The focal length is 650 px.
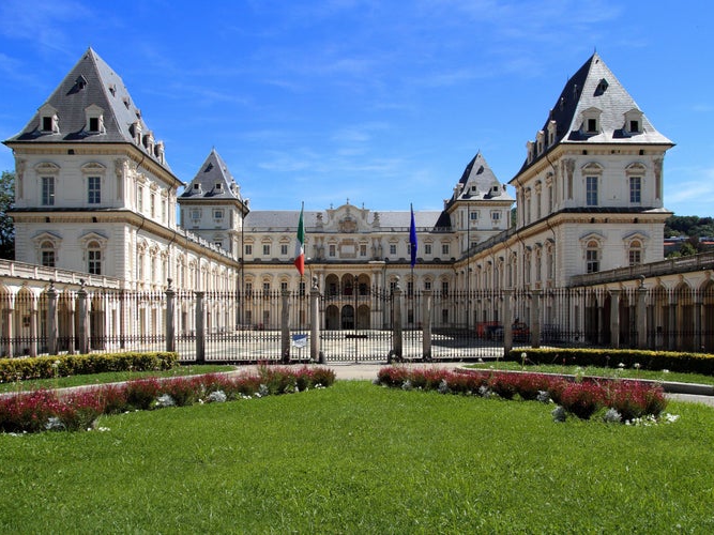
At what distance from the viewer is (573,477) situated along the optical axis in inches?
355

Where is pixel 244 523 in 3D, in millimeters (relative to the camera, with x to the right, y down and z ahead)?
(-1302, 2968, 7451)

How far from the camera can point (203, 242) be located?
63588mm

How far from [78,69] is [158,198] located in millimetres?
10720

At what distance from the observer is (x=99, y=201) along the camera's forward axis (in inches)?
1617

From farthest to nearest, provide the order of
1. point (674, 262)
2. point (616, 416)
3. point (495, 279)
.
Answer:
point (495, 279) > point (674, 262) > point (616, 416)

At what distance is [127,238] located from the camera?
135ft

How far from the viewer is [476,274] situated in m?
71.6

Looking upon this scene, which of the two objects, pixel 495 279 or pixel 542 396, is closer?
pixel 542 396

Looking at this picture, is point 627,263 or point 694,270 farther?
point 627,263

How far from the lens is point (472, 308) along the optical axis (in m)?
69.4

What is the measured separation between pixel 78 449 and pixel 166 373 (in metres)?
11.3

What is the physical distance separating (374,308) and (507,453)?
66.3 meters

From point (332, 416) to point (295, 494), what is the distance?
540cm

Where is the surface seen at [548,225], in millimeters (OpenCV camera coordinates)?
(13275, -2928, 44990)

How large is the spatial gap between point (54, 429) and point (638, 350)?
2005 cm

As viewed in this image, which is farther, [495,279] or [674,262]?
[495,279]

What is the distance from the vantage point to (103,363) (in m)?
23.5

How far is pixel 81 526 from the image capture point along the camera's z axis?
7.35 meters

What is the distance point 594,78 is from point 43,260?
129ft

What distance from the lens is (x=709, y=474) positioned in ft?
29.8

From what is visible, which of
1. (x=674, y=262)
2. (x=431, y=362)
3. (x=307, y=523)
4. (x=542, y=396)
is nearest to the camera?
(x=307, y=523)

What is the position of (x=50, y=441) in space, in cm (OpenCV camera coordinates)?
(-546, 310, 1141)
